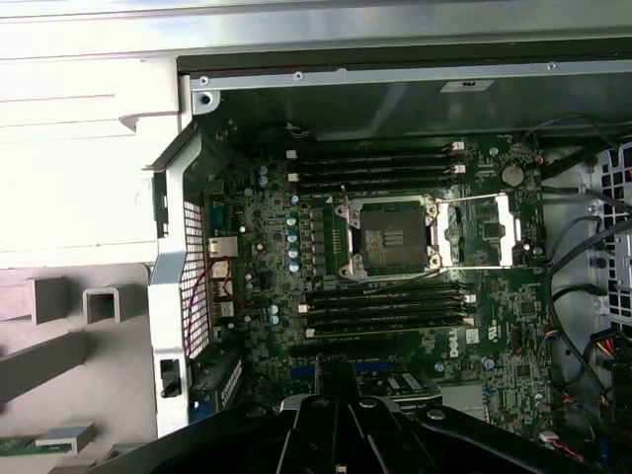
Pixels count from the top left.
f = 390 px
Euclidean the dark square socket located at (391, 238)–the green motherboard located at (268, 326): 13.7 cm
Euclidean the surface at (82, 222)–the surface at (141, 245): 6.0 cm
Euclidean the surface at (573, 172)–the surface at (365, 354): 27.0 cm
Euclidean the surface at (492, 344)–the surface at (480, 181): 15.1 cm
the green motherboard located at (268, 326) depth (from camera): 35.4 cm
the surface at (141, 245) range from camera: 37.0 cm
